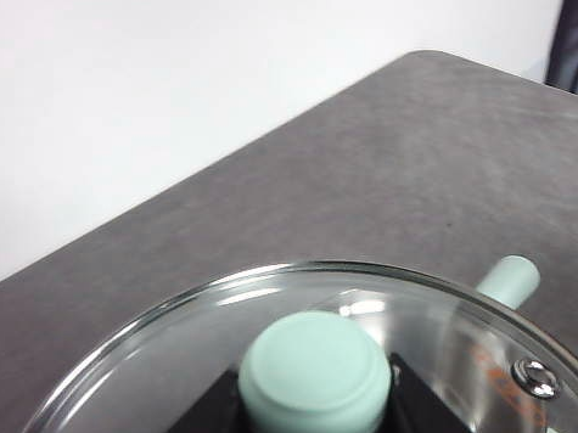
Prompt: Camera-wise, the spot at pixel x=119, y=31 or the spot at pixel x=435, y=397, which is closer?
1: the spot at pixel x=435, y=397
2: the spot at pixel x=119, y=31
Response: 1

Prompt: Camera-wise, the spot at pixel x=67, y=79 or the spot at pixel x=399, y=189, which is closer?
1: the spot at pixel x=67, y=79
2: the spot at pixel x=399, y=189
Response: 1

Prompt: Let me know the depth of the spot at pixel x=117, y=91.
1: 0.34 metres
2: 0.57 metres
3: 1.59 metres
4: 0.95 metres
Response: 2

